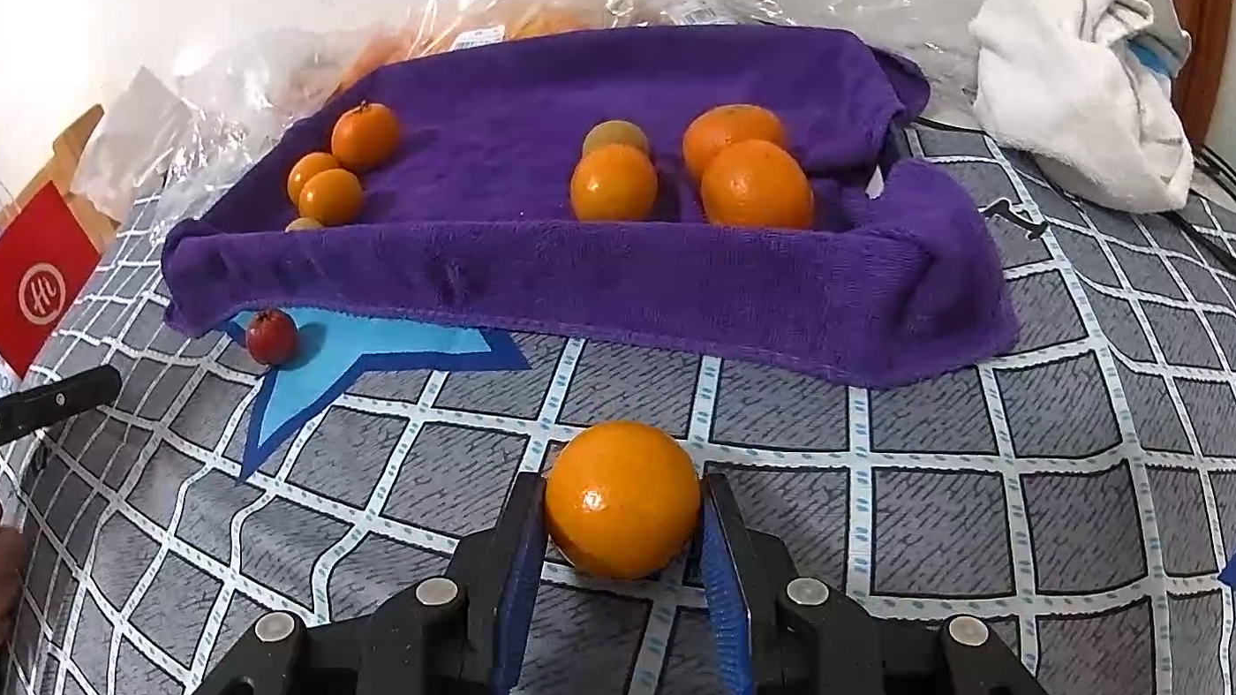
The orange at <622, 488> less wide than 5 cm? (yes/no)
Yes
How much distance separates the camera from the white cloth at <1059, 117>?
Approximately 16.5 cm
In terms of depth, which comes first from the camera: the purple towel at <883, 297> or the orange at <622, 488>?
The orange
